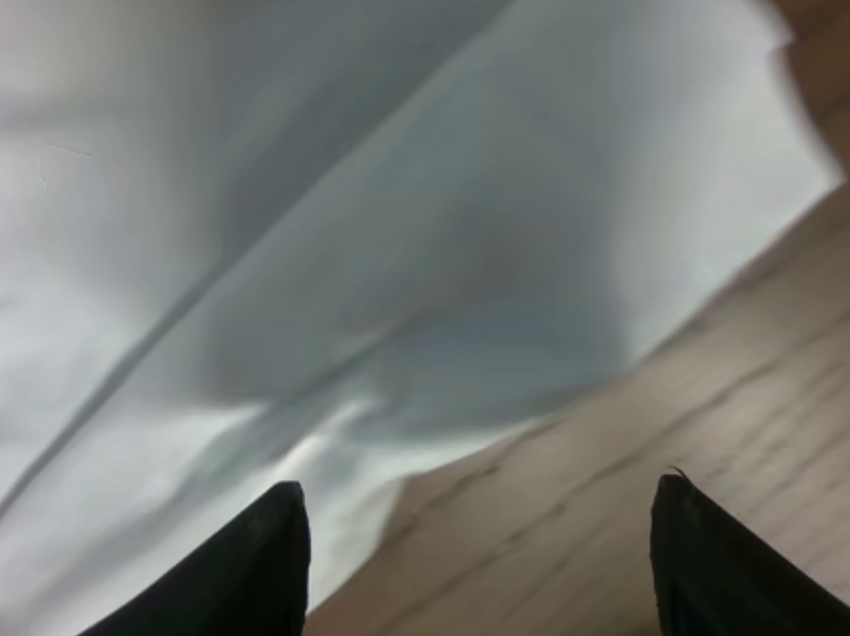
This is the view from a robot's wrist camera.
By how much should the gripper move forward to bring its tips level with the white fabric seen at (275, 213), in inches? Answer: 1.4 in
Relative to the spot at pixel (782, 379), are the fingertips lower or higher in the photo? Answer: lower
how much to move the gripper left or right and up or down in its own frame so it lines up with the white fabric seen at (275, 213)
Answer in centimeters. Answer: 3.4 cm to the left, then 3.7 cm up
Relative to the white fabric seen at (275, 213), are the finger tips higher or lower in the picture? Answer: lower
